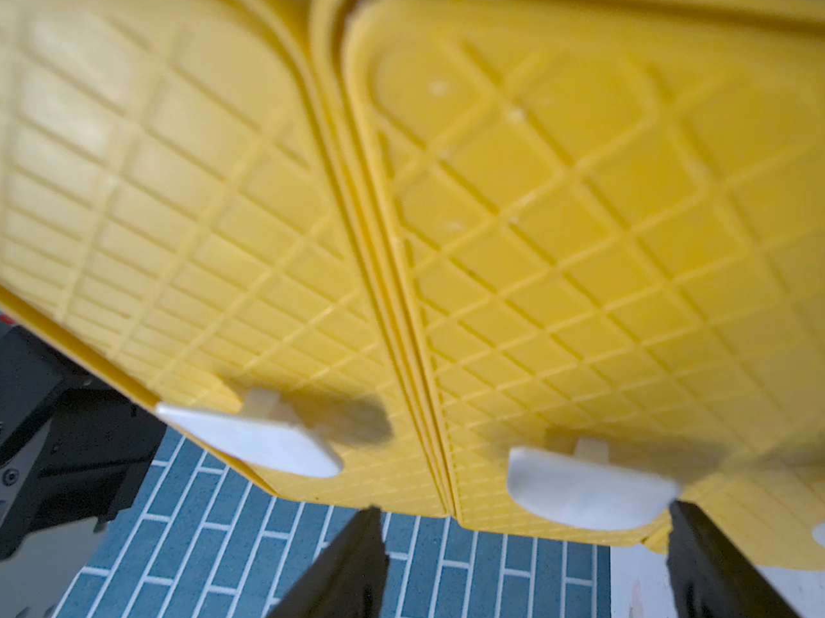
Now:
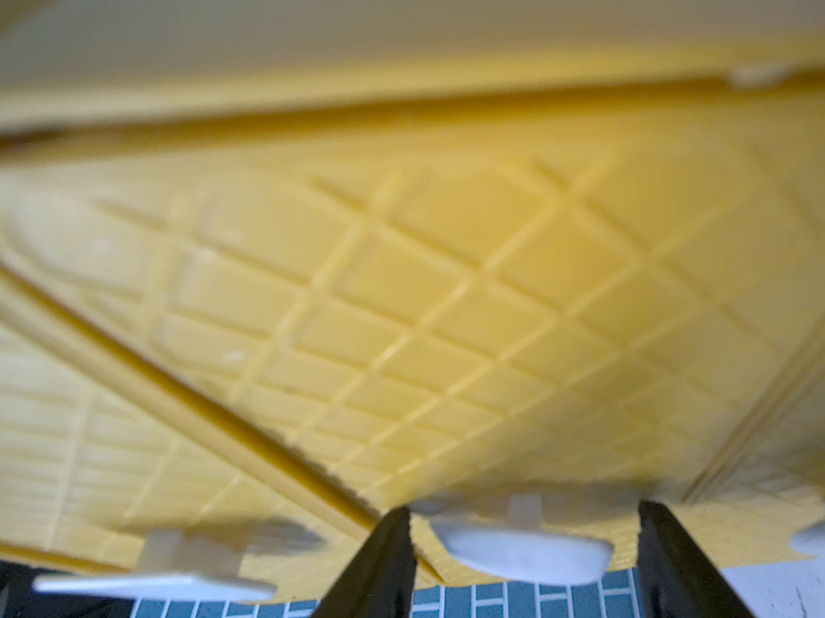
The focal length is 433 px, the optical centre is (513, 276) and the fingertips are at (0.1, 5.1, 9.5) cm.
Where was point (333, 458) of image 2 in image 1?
[450, 358]
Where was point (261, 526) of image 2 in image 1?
[351, 404]
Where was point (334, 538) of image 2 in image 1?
[402, 435]
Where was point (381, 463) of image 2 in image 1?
[488, 375]
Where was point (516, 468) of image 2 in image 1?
[603, 407]
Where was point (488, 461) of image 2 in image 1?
[584, 393]
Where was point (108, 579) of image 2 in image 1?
[224, 418]
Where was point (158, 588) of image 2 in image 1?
[256, 438]
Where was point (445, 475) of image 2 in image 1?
[535, 400]
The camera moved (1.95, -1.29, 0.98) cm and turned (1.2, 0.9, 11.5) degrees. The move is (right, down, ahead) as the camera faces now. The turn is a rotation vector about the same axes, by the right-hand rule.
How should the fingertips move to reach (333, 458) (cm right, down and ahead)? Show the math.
Match in image 1: (450, 358)
Lens distortion: small
Corrected for the turn = (450, 358) rotated by (-1.2, -0.9, -11.5) degrees = (461, 379)
Shift in x = 461 - 333 = 128 px
Pixels from centre = 461 - 513 = -52 px
Depth = (focal length · move right - pixels from centre · move ahead) / shift = (433 · 1.95 - (-52) · 0.98) / 128 = (844.35 - (-50.96)) / 128 = 895.31 / 128 = 7.0 cm
Right of the camera = (x - centre x) · depth / focal length = (333 - 513) · 7.0 / 433 = -2.9 cm
Down from the camera = (y - centre y) · depth / focal length = (458 - 276) · 7.0 / 433 = 2.9 cm
Offset = (right, down, depth) - fingertips = (-2.9, 2.9, 7.0) - (0.1, 5.1, 9.5) = (-3.0, -2.2, -2.5) cm
Is that point where the fingertips would close? no
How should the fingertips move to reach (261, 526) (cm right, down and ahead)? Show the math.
Match in image 1: (351, 404)
Lens distortion: small
Corrected for the turn = (351, 404) rotated by (-1.2, -0.9, -11.5) degrees = (372, 446)
Shift in x = 372 - 261 = 111 px
Pixels from centre = 372 - 513 = -141 px
Depth = (focal length · move right - pixels from centre · move ahead) / shift = (433 · 1.95 - (-141) · 0.98) / 111 = (844.35 - (-138.18)) / 111 = 982.53 / 111 = 8.9 cm
Right of the camera ≈ -5.2 cm
Down from the camera ≈ 4.8 cm
Offset = (right, down, depth) - fingertips = (-5.2, 4.8, 8.9) - (0.1, 5.1, 9.5) = (-5.3, -0.3, -0.6) cm
Is that point where the fingertips would close? no
